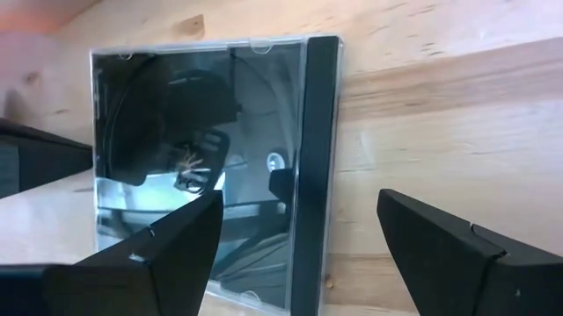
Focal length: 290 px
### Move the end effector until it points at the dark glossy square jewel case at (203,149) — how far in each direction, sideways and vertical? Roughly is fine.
Left: 5 cm, up: 1 cm.

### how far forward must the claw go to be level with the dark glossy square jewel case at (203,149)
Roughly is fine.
4 cm.

